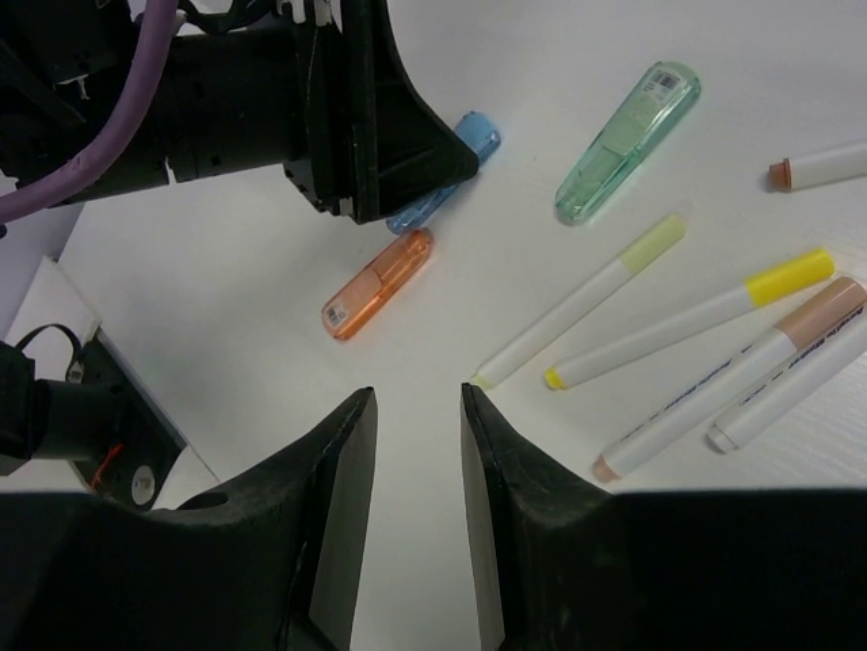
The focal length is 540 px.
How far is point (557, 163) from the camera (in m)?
0.28
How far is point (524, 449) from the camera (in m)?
0.10
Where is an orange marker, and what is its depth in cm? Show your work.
Location: (354, 305)
Edge pixels: (328, 331), (428, 230)
Size in pixels = sqrt((428 - 328)^2 + (331 - 230)^2) = 142 px
Real size ≈ 8.6 cm
Distance from the camera = focal length * real size / size in pixels = 540 * 8.6 / 142 = 32.7 cm
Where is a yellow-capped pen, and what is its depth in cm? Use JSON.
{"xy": [810, 267], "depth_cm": 20.3}
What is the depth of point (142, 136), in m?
0.20
